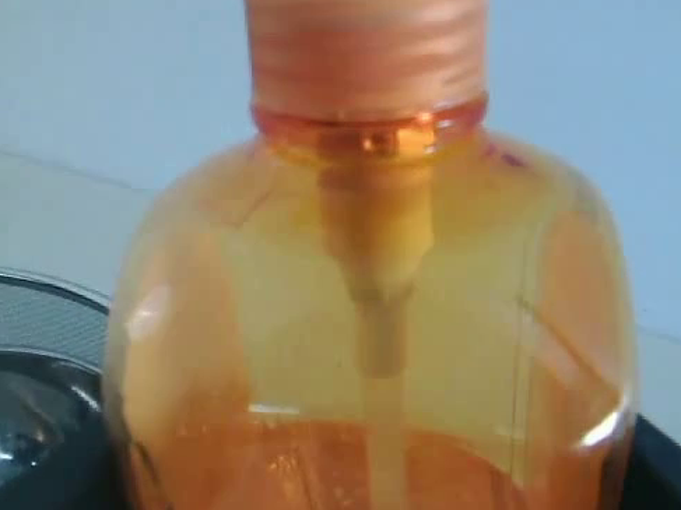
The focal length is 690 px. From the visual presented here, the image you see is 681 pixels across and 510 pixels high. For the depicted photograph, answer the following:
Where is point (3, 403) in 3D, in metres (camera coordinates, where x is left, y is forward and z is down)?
(0.118, 0.252, 0.052)

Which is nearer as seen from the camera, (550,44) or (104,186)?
(550,44)

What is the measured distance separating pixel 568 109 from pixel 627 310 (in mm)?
142

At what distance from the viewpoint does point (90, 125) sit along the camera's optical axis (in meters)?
0.56

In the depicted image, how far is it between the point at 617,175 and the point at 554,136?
0.05 meters

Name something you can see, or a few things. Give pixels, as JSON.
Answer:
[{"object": "bottle", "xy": [379, 405]}]

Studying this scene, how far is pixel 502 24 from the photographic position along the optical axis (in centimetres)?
42.4

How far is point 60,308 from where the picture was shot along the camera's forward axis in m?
0.29

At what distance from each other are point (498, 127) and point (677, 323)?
0.616ft

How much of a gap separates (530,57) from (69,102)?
35.3 centimetres

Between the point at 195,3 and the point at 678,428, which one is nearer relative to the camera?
the point at 678,428

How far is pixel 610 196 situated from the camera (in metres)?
0.45

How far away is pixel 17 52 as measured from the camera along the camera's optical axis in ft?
1.80

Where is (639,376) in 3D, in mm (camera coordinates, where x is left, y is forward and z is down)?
(-192, 435, 78)

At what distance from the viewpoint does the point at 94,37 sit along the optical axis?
52.0cm

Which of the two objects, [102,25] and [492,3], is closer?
[492,3]

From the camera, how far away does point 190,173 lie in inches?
20.69

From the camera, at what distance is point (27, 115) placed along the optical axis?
1.877ft
